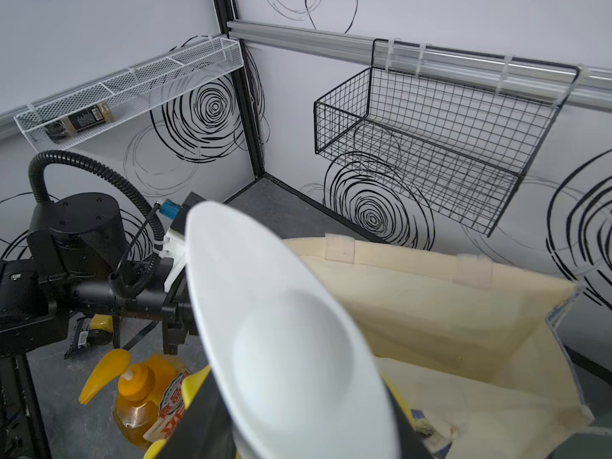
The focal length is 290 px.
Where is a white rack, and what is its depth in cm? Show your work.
Position in the image: (153, 82)
Opposite edges: (24, 135), (241, 55)
Span in the image = √((241 - 24)² + (135 - 55)²) = 231 px
True span ≈ 44.3 cm
Distance = focal length × true span / span in the image = 290 × 44.3 / 231 = 55.6 cm
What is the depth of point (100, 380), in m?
0.296
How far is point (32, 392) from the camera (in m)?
0.554
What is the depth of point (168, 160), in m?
0.759
